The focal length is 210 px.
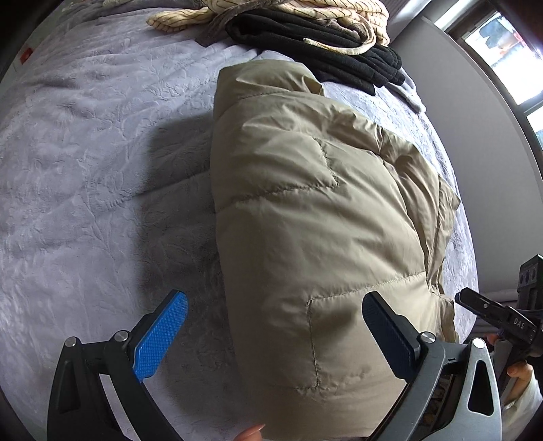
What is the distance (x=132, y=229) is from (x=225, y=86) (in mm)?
201

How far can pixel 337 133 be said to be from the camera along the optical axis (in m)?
0.175

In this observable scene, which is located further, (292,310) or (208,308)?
(208,308)

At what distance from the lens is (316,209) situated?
0.138 metres

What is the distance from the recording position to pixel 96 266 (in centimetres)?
19.4

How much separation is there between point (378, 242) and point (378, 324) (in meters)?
0.067

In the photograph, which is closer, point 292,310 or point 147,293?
point 292,310

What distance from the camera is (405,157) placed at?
6.72 inches

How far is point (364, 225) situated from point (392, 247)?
30 mm

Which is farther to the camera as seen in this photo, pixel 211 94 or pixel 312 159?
pixel 211 94

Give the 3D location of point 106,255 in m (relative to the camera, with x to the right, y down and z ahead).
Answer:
(-0.212, 0.031, 0.202)

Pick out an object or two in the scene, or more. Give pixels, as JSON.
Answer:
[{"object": "lavender bedspread", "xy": [85, 152]}]

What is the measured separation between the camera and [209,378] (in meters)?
0.201

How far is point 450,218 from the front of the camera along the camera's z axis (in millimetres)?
168

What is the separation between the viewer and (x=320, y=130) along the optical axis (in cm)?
17.3

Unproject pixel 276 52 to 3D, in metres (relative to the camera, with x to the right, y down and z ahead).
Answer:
(0.003, -0.366, 0.314)

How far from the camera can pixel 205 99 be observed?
0.252 metres

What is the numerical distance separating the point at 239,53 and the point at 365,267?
43.9 centimetres
